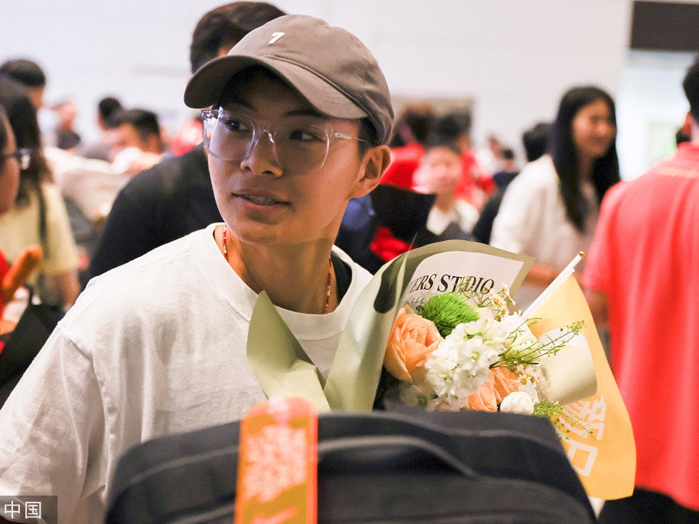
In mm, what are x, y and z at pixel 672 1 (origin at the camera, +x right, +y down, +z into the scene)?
(3946, -3187, 9371)

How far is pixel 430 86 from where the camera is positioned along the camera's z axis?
9.85m

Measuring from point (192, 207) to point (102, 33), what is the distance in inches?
331

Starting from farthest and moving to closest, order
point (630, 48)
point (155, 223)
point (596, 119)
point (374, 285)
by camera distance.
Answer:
1. point (630, 48)
2. point (596, 119)
3. point (155, 223)
4. point (374, 285)

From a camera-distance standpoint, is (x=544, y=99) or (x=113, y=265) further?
(x=544, y=99)

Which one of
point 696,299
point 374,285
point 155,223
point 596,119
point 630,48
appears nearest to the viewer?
point 374,285

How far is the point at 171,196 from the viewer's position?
180 centimetres

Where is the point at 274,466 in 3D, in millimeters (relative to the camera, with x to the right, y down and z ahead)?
(-68, 184, 683)

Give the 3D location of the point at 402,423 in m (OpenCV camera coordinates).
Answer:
(0.05, 0.15, 0.71)

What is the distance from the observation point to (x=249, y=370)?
3.49 ft

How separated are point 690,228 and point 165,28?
8439mm

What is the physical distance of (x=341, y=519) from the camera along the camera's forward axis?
0.68m

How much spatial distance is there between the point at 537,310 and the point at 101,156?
4.82 metres

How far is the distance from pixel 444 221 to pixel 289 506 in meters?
3.63

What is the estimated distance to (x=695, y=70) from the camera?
7.57 ft

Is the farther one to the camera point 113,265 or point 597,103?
point 597,103

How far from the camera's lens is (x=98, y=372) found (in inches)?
39.2

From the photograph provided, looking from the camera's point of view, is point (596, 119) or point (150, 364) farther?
point (596, 119)

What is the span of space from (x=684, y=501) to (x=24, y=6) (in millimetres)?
9285

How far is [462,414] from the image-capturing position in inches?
31.1

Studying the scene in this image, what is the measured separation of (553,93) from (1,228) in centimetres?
843

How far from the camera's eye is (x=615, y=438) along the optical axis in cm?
112

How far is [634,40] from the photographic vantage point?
965 cm
